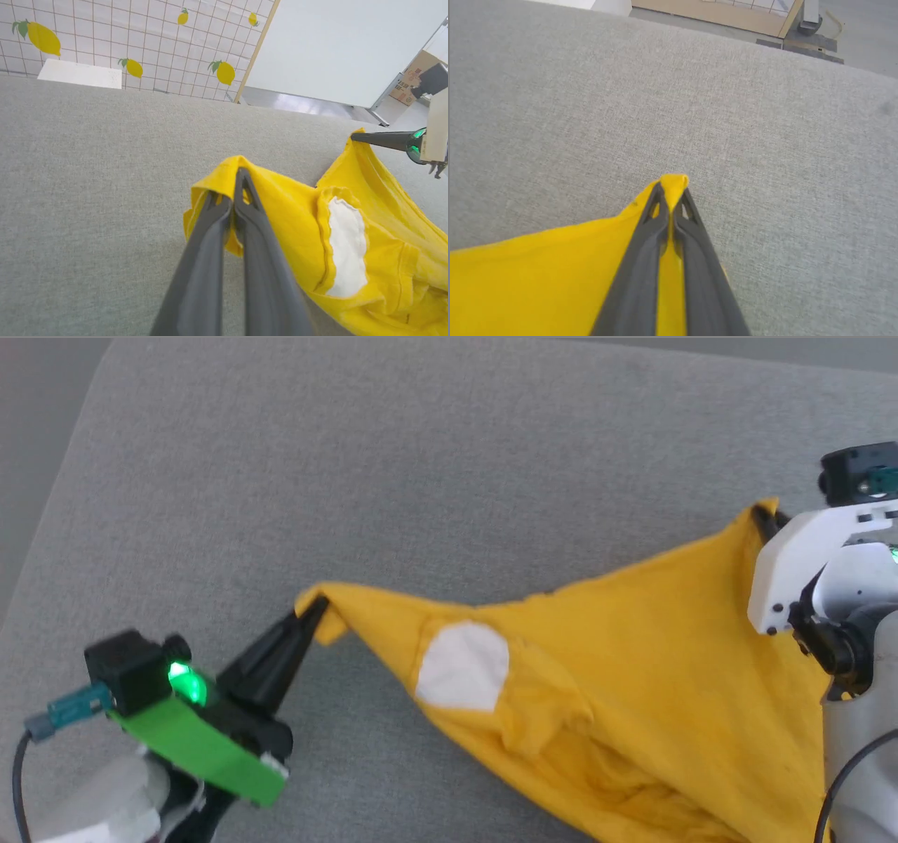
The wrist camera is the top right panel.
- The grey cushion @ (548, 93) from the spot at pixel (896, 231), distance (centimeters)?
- Best guess: 26.1 centimeters.
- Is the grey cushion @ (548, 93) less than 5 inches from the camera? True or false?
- false
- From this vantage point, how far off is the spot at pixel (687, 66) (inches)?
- It's roughly 7.6 inches from the lens.
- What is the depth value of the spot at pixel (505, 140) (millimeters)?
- Estimated at 157 millimeters.
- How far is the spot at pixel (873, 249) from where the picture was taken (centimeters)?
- I'd say 14.4 centimeters.
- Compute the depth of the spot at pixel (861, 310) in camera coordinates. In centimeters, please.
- 13.2 centimeters, roughly.
